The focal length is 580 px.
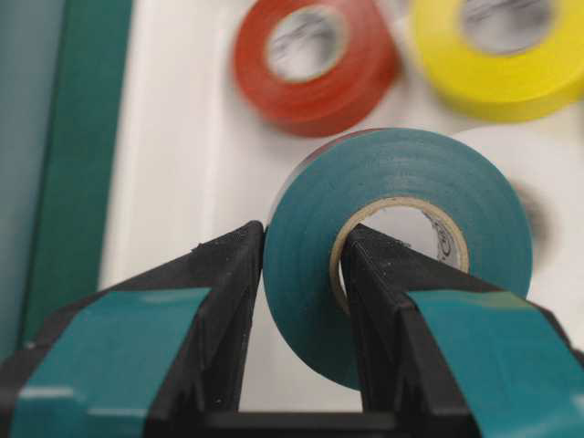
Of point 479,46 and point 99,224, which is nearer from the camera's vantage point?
point 479,46

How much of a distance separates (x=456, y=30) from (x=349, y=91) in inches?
1.84

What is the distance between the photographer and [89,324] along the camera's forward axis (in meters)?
0.076

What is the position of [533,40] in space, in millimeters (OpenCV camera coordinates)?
(93, -65, 214)

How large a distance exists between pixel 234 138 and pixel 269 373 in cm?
10.8

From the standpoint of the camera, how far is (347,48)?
242 millimetres

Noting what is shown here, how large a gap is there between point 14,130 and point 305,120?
0.481 ft

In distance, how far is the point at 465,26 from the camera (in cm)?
22.3

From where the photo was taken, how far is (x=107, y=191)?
28.9cm

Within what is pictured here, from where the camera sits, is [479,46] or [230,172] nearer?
[479,46]

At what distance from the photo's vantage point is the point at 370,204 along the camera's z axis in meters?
0.129

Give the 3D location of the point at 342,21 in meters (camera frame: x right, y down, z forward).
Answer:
(0.026, -0.083, 0.247)

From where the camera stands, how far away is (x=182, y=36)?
27.1 centimetres

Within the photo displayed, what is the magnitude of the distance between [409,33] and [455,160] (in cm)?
14.2

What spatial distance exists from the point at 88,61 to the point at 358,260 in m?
0.254

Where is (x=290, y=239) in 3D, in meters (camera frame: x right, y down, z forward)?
(0.002, 0.005, 0.130)

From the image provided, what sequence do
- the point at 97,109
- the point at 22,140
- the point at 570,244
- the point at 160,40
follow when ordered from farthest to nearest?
the point at 97,109
the point at 22,140
the point at 160,40
the point at 570,244

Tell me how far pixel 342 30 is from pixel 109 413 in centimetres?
21.4

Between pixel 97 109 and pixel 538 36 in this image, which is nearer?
pixel 538 36

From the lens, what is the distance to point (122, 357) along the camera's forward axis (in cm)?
7.0

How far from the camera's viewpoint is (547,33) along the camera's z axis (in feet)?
0.690

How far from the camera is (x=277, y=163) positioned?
10.23 inches

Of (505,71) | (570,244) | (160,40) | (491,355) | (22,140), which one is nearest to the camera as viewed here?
(491,355)
